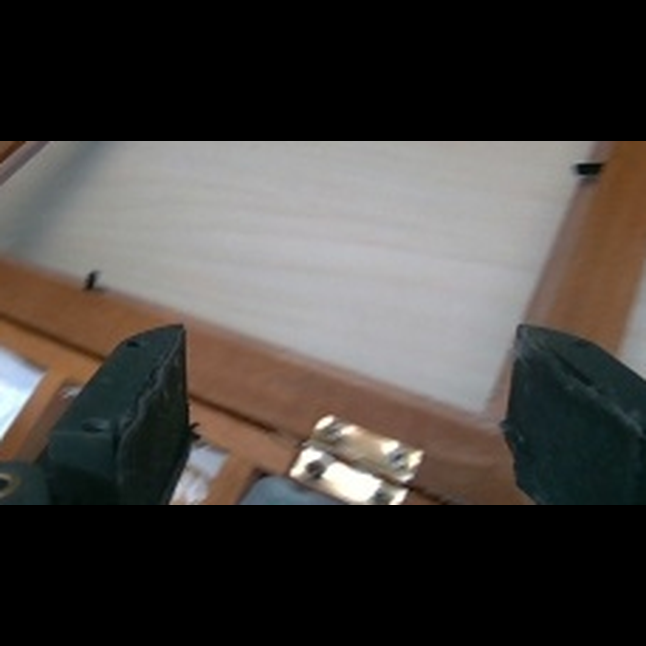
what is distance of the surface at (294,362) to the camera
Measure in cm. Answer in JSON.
{"result_cm": 15.0}

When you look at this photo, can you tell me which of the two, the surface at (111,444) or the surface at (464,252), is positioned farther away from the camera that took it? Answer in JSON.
{"result": "surface at (464,252)"}

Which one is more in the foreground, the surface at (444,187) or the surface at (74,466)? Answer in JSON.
{"result": "surface at (74,466)"}

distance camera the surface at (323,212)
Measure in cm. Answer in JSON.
{"result_cm": 23.4}

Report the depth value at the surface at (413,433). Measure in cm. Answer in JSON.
{"result_cm": 13.2}

